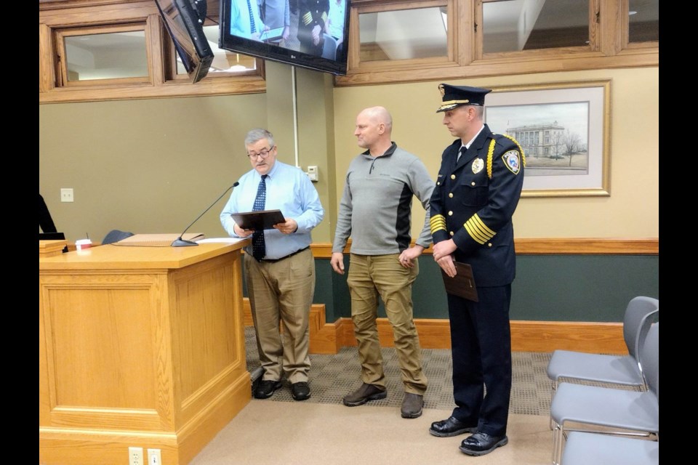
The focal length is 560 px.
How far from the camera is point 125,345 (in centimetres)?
247

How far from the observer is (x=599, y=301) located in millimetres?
4023

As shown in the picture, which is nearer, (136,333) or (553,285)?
(136,333)

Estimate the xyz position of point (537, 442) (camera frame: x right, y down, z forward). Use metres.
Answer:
(0.90, 1.00, 2.66)

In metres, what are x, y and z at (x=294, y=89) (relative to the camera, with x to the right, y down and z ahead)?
(-0.40, -1.07, 4.17)

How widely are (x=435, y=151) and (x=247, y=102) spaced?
1.56 metres

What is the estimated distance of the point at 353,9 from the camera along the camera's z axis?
4246 millimetres

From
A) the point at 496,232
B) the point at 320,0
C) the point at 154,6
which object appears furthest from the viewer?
the point at 154,6

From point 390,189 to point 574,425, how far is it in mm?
1521

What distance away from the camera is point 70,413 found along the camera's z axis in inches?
99.1

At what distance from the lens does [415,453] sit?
259cm

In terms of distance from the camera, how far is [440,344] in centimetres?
425

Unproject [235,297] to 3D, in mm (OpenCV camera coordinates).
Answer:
(-645, 369, 3164)

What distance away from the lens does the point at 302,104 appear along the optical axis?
418 cm

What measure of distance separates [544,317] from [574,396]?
2.03 m

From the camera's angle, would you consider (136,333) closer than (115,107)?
Yes

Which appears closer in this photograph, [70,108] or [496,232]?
[496,232]

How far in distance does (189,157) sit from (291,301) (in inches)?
75.7

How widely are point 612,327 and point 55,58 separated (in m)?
4.97

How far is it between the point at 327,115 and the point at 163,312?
2.22 m

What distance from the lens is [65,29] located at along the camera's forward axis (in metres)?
4.79

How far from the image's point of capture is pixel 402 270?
3.05m

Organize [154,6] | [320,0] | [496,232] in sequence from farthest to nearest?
[154,6], [320,0], [496,232]
